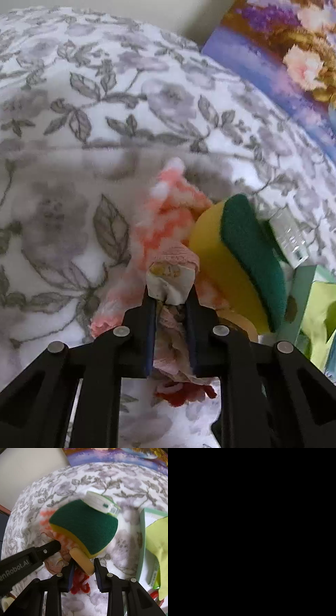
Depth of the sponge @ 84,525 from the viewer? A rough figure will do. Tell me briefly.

That's 108 millimeters.

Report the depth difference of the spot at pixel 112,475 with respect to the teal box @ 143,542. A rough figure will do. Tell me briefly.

Roughly 92 millimeters farther from the camera.

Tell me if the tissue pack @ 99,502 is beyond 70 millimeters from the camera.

yes

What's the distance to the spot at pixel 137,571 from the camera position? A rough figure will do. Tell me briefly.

Roughly 104 millimeters from the viewpoint.

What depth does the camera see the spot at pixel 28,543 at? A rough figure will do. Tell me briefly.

I'd estimate 212 millimeters.

